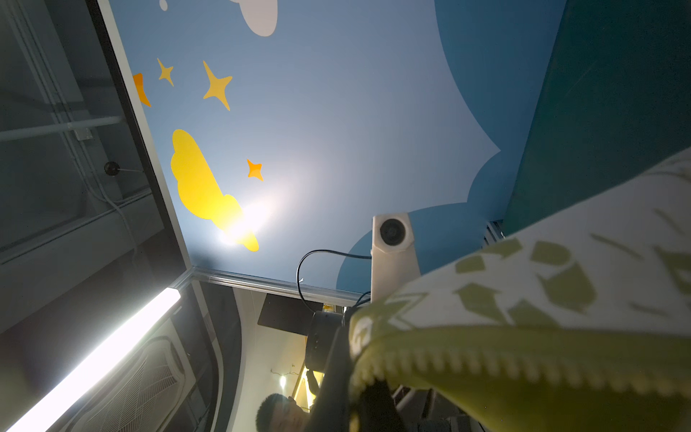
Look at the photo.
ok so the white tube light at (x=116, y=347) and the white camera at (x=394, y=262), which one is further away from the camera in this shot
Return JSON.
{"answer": "white tube light"}
